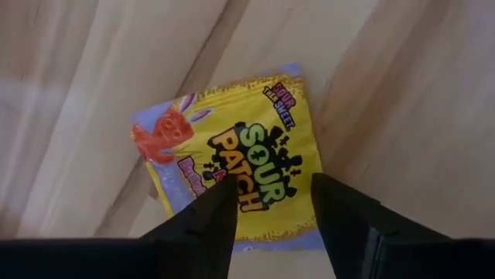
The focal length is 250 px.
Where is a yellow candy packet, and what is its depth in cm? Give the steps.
Location: (234, 129)
Edge pixels: (211, 89), (259, 248)
Size in the image = √((259 - 211)² + (248 - 89)²) = 166 px
Real size ≈ 7.5 cm
Depth = focal length × real size / size in the image = 250 × 7.5 / 166 = 11.3 cm
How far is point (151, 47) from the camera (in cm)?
11.5
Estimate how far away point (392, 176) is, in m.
0.10
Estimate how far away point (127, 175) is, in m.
0.13
